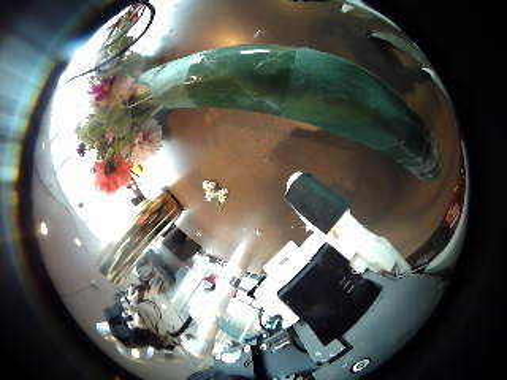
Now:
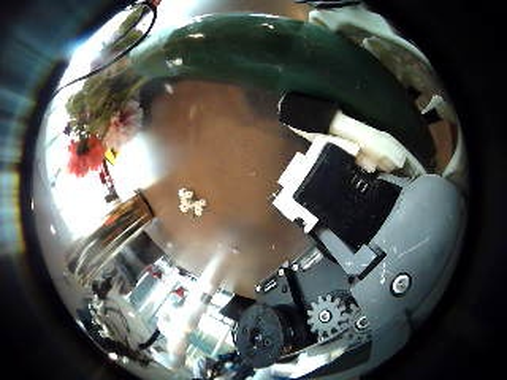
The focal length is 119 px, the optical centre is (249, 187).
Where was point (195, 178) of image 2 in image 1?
[216, 170]
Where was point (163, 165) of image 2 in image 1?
[186, 163]
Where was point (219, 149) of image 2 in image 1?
[234, 143]
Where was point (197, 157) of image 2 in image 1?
[215, 152]
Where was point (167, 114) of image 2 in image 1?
[181, 118]
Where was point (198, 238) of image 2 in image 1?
[225, 224]
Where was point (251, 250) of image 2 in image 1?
[273, 231]
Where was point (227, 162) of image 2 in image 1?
[243, 153]
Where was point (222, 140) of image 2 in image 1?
[235, 134]
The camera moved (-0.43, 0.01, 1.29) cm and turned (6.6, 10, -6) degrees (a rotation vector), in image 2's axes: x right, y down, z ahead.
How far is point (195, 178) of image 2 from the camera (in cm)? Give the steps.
Match in image 1: (216, 170)
Lens distortion: small
With the camera's turn undone = (216, 170) rotated by (-6.6, -10, 6) degrees = (194, 179)
Shift in x = 194 - 195 = -1 px, too small to triangulate
Depth ≈ 12.2 cm
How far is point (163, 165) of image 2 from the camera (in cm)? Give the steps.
Match in image 1: (186, 163)
Lens distortion: too large to triangulate
Depth ≈ 13.5 cm
